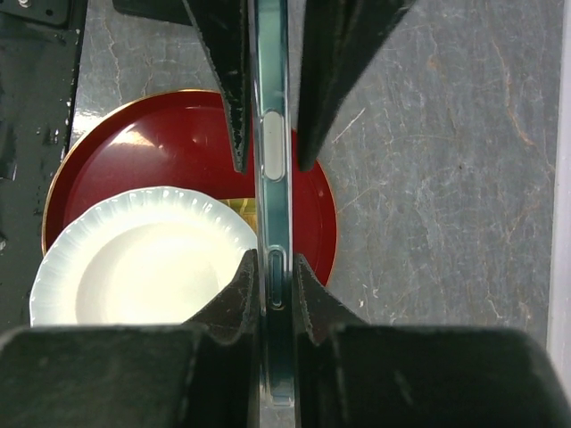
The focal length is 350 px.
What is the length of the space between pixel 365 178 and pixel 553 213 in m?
0.36

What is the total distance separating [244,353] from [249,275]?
54 mm

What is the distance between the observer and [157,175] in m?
0.37

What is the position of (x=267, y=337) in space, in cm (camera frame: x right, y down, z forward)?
(-0.5, 3.9, 11.1)

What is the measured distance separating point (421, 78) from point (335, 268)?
295mm

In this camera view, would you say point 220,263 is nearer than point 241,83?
No

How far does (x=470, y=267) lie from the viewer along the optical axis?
0.51 meters

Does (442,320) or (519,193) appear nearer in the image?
(442,320)

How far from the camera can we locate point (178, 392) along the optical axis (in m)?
0.04

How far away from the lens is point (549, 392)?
0.03m

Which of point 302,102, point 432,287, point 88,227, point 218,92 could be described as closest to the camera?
point 302,102

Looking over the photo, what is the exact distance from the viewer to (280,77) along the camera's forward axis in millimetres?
96

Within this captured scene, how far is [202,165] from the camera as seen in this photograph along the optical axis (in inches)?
15.13

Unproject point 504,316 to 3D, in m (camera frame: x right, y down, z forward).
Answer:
(0.338, 0.155, 0.530)

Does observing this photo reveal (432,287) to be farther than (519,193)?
No

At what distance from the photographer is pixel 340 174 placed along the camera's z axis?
0.45 metres

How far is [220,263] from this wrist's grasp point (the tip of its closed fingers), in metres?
0.22

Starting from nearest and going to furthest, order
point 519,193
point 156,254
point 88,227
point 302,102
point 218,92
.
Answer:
point 302,102 < point 88,227 < point 156,254 < point 218,92 < point 519,193

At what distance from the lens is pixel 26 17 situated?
33.2 cm

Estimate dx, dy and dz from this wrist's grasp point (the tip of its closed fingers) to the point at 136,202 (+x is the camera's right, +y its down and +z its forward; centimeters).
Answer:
(-13.2, -3.2, 16.7)

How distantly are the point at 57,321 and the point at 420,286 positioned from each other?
425 mm

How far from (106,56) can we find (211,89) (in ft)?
0.36

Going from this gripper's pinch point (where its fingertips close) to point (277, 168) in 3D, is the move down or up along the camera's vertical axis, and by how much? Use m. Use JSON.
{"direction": "up", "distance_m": 0.034}

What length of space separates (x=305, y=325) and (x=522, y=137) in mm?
619

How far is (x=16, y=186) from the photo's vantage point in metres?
0.33

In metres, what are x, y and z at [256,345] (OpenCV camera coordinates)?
(-0.007, 0.034, 0.091)

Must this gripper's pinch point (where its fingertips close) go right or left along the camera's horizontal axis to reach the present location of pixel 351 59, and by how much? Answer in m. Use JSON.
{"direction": "right", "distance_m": 0.021}
